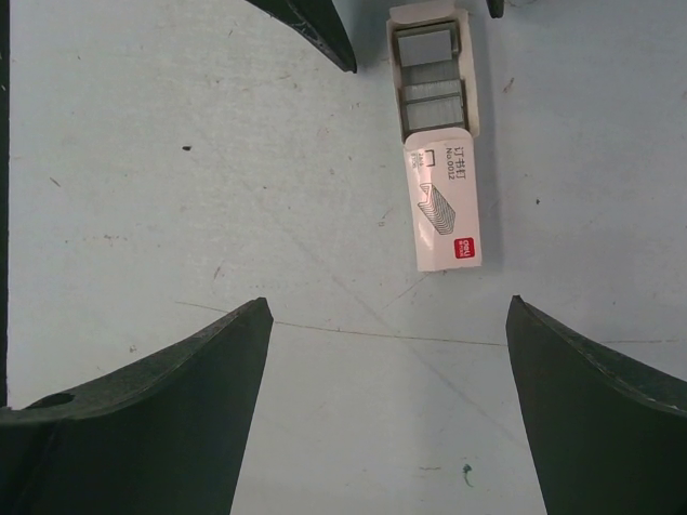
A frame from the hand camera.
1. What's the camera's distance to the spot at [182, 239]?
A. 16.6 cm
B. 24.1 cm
B.
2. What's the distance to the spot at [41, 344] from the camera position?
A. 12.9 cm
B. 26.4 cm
B.
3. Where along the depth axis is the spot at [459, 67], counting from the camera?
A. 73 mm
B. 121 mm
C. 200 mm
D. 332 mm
C.
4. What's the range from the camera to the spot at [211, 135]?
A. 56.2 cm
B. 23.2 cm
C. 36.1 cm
B.
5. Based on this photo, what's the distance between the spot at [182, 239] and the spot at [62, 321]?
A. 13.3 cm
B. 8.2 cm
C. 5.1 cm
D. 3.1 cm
B.
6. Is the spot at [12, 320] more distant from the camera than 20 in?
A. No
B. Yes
A.
